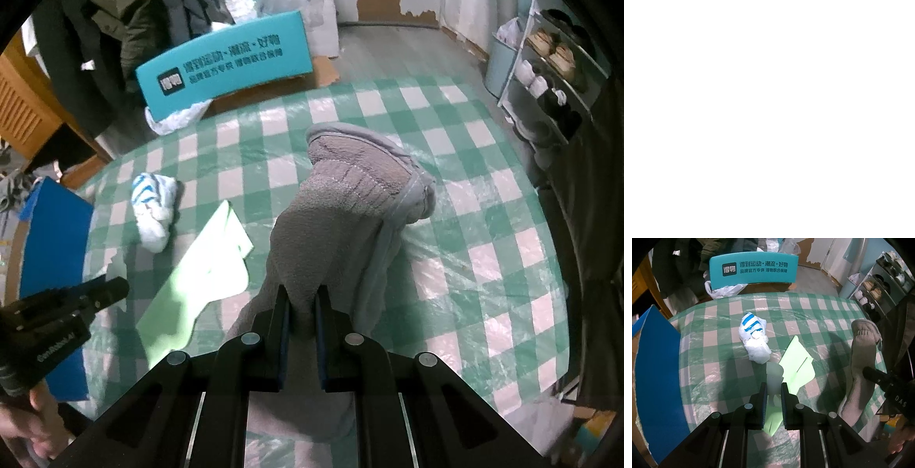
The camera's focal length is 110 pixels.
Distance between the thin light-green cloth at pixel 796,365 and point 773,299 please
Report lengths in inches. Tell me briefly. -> They're about 6.7 inches apart.
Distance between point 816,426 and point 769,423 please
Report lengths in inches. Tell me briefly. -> They're about 5.2 inches apart.
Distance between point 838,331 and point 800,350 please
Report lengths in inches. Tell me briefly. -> They're about 5.8 inches apart.
